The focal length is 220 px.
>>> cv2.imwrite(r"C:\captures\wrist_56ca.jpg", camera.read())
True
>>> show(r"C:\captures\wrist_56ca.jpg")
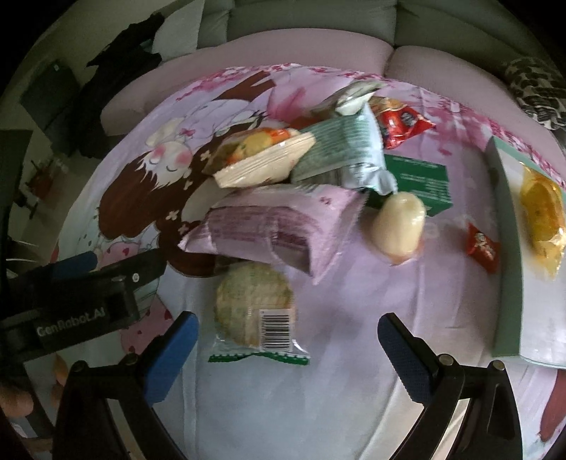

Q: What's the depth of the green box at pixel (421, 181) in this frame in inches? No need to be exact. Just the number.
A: 5
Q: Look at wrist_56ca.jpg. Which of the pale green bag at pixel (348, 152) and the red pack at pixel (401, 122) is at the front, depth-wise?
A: pale green bag
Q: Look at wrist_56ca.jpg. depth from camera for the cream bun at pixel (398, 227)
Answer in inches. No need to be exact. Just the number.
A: 5
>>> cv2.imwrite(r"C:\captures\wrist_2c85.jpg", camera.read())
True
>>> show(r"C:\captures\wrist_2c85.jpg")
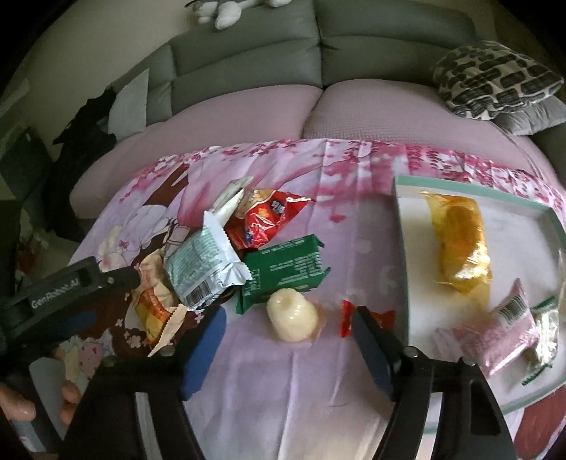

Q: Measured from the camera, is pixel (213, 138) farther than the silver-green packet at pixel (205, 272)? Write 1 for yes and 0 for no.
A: 1
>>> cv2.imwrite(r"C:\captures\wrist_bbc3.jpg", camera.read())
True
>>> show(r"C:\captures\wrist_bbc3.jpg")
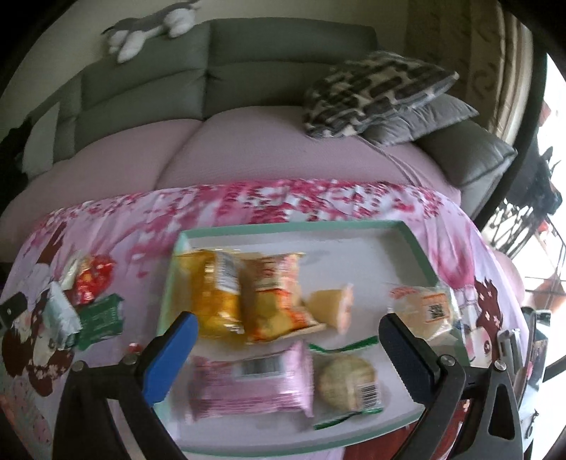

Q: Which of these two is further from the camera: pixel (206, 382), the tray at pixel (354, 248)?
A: tray at pixel (354, 248)
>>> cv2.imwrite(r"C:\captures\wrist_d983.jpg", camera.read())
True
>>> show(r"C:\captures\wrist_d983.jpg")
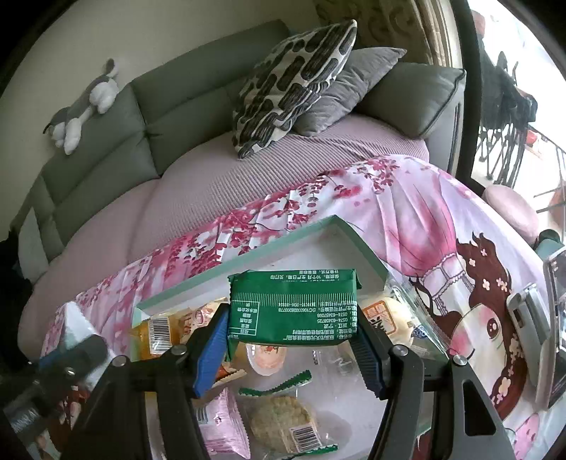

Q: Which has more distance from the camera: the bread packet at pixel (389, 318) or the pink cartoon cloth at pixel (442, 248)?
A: pink cartoon cloth
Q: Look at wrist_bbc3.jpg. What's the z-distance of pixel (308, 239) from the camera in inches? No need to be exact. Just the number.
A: 11
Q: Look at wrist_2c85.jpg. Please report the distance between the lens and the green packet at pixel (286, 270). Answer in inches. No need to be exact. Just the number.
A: 7
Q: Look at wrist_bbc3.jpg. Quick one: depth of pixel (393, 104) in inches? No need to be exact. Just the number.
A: 15
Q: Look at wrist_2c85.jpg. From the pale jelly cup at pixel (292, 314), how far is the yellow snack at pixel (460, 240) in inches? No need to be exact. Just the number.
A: 6
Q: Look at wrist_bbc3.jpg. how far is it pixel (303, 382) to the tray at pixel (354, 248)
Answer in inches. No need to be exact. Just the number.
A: 7
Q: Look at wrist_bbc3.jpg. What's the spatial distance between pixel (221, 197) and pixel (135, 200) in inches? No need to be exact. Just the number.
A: 7
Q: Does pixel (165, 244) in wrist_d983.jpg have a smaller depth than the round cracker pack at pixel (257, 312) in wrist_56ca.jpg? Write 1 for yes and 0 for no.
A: 0
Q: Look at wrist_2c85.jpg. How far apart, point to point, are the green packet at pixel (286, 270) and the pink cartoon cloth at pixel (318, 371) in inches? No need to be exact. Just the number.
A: 3
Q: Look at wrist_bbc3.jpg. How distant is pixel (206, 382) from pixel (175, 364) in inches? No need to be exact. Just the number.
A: 3
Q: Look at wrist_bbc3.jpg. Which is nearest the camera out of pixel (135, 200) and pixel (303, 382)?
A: pixel (303, 382)
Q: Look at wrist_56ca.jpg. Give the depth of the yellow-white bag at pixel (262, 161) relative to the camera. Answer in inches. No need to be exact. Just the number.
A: 5
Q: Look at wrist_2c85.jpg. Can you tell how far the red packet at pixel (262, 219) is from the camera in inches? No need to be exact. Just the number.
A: 8
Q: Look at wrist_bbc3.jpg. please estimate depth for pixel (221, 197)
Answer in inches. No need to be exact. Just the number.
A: 13
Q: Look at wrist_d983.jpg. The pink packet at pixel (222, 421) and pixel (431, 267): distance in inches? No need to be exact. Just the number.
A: 10
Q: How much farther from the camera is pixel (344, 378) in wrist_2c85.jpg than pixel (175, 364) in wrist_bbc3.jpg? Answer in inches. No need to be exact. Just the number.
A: 2
